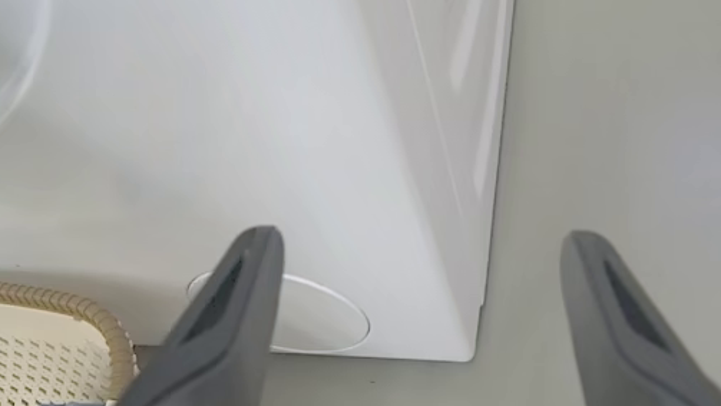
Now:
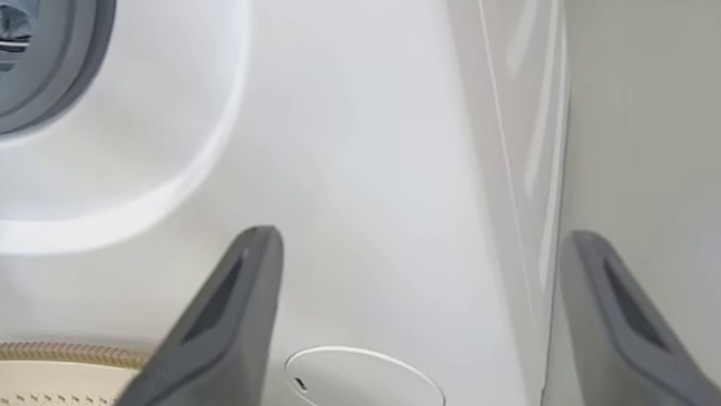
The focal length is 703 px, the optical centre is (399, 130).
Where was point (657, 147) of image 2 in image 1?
[609, 36]
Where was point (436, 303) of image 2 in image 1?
[344, 217]
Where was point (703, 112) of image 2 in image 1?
out of view
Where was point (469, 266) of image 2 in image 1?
[377, 171]
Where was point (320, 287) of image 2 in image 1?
[207, 204]
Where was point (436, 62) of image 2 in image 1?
out of view
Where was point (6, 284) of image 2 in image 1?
out of view
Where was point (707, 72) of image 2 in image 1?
out of view
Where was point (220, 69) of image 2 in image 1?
out of view
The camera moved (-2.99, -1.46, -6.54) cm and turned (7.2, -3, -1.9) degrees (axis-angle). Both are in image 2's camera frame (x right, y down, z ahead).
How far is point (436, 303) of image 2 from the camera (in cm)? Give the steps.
Match in image 1: (344, 217)
Lens distortion: small
Without the rotation = (344, 217) rotated by (-7.2, 3, 1.9) degrees = (376, 307)
Disparity in x = 376 - 436 = -60 px
Pixels from centre = 376 - 399 = -23 px
Depth = (focal length * move right - pixels from centre * move ahead) / disparity = (703 * (-2.99) - (-23) * (-6.54)) / (-60) = (-2101.97 - 150.42) / (-60) = -2252.39 / (-60) = 37.5 cm
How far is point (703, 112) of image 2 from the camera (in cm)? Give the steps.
Match in image 1: out of view, so can't triangulate
Depth: about 68.5 cm
